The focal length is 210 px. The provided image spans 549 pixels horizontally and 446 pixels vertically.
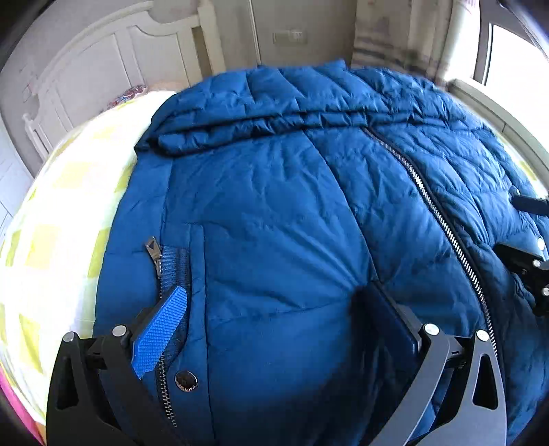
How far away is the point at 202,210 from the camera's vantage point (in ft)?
0.464

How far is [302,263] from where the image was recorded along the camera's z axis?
0.110 m

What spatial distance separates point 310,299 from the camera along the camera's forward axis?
9.9 cm

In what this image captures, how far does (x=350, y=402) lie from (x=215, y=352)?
0.229 feet

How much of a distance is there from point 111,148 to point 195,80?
86.3cm

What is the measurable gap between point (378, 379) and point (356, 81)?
27.6cm

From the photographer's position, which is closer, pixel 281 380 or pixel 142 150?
pixel 281 380

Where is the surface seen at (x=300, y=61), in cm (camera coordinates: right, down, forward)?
(12.2, -84.5, 85.1)

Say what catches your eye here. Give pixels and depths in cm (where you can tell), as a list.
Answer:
- big blue puffy coat [274, 213]: 12.9 cm
- bed [51, 223]
- sleeve [240, 126]: 18.0 cm
- long silver zipper [442, 219]: 10.8 cm
- round snap button [186, 381]: 7.7 cm
- white headboard [113, 58]

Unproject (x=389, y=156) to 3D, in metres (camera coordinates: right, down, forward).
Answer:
(0.090, -0.056, 0.147)

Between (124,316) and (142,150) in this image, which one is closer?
(124,316)

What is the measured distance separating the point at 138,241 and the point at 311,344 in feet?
0.444

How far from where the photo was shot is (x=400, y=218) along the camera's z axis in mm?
114

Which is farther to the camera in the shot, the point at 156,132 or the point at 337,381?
the point at 156,132

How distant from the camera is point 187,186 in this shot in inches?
6.32

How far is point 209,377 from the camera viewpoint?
8.1cm

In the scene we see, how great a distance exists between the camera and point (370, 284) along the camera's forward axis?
0.099 metres

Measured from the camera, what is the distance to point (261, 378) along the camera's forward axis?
0.260ft
